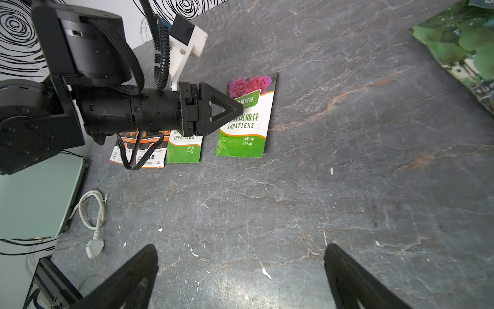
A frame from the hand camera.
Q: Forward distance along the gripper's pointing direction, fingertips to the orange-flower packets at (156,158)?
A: about 288 mm
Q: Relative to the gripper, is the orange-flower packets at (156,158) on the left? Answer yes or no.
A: yes
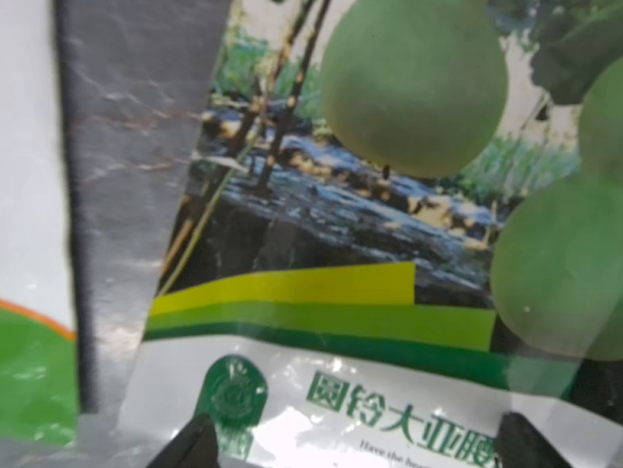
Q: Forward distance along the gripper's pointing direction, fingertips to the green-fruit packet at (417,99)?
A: about 23 mm
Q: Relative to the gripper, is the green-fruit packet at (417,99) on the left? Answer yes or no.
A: no
